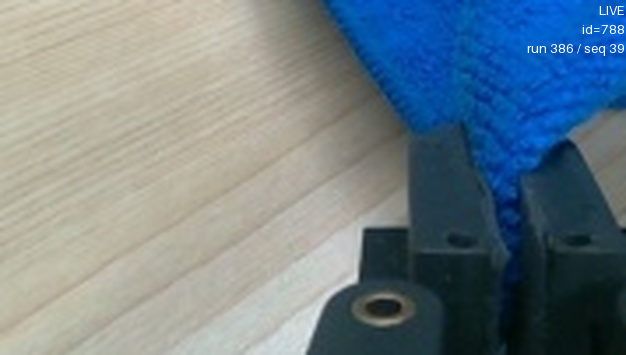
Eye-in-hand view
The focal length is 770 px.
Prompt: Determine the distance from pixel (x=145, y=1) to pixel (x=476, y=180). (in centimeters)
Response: about 12.2 centimetres

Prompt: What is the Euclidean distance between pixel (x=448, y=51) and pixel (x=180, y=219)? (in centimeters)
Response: about 6.3 centimetres

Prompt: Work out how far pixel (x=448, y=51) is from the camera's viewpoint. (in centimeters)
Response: about 15.0 centimetres

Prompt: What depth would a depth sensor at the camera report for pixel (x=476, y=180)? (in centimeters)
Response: about 9.3 centimetres

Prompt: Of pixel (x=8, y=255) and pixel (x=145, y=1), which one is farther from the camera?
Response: pixel (x=145, y=1)

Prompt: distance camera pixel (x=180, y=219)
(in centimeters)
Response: about 15.8 centimetres

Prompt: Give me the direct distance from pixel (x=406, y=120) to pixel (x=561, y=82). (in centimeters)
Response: about 5.9 centimetres

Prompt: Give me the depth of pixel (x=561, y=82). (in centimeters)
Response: about 9.8 centimetres

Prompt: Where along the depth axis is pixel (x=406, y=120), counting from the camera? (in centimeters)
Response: about 15.5 centimetres

